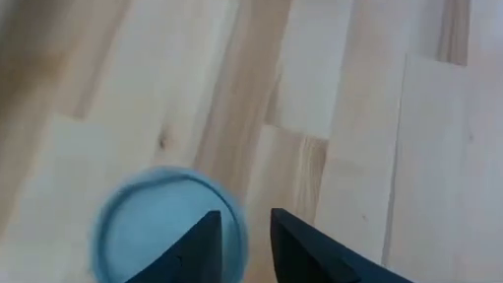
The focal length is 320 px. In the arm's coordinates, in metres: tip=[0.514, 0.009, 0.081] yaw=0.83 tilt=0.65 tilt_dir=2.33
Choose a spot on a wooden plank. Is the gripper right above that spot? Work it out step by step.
Wooden plank: at (423, 247)
Spot straight below the gripper: (227, 241)
Gap right in the picture ≈ 0.117 m
Gap up in the picture ≈ -0.004 m
Picture right, in the arm's axes = (cos(yaw), sin(yaw)) = (cos(0.83), sin(0.83)) = (0.675, 0.738)
Picture up, in the arm's axes = (-sin(yaw), cos(yaw)) = (-0.738, 0.675)
Move = gap right × picture right + gap up × picture up = 0.117 × (0.675, 0.738) + (-0.004) × (-0.738, 0.675) = (0.082, 0.084) m
Target = tip + move = (0.514, 0.009) + (0.082, 0.084) = (0.596, 0.093) m
Distance to move = √(0.082² + 0.084²) = 0.117 m
Lined up (within 0.02 m)? 0.117 ≥ 0.02, so no
